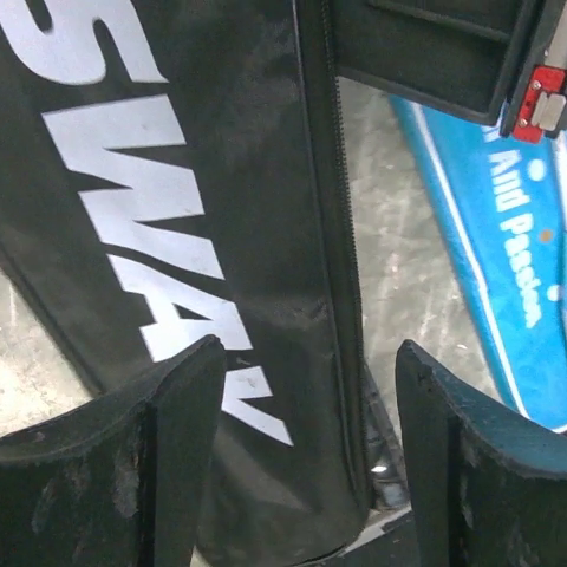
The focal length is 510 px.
the blue cover seen at (x=491, y=236) sideways correction ... right 9.3 centimetres
the black cover seen at (x=183, y=236) side relative to gripper (left/right) ... left
the blue cover seen at (x=491, y=236) depth value ... 27.6 centimetres
